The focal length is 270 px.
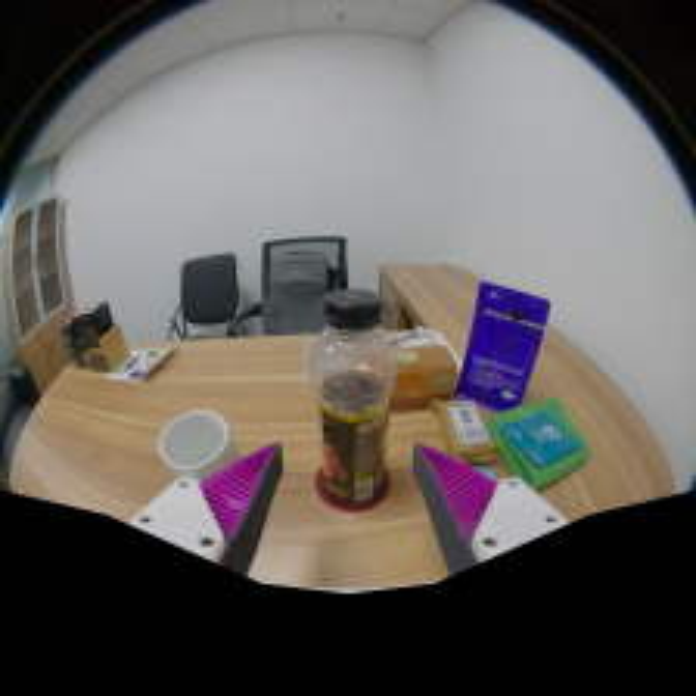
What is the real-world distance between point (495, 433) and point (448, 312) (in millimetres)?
502

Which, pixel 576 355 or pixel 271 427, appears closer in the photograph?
pixel 271 427

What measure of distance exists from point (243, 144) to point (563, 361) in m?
1.842

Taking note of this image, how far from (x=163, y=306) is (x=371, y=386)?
1981 millimetres

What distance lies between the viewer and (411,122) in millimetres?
1193

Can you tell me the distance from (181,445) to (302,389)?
0.241 meters

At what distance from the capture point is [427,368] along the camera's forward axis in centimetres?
38.8

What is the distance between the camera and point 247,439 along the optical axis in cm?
36.2

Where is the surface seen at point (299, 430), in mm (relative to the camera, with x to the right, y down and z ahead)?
(-74, 123, 383)

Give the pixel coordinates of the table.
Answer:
(125,436)

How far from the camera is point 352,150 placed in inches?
50.40

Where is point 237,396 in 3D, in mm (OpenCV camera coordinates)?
(-199, 88, 448)

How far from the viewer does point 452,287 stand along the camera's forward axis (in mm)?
1010

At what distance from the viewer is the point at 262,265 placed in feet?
4.114

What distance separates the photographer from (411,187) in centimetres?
140.8

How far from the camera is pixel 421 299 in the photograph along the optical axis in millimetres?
866

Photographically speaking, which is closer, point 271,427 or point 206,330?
point 271,427

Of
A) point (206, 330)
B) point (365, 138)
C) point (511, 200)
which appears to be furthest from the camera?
point (206, 330)
